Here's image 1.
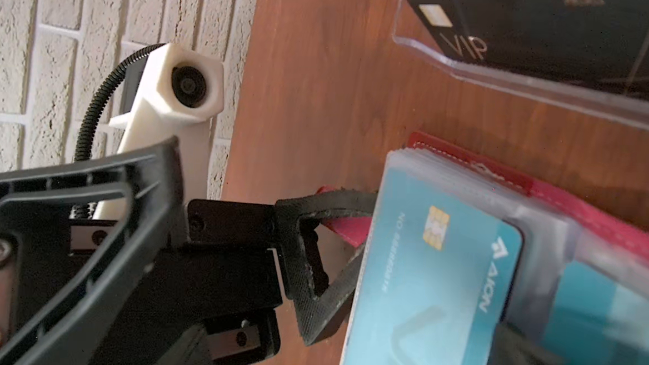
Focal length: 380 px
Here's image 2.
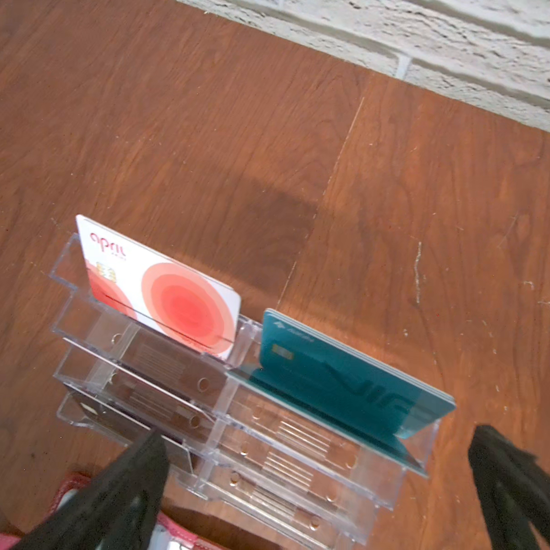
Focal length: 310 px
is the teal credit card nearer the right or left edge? Right.
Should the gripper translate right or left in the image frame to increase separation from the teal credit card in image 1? Left.
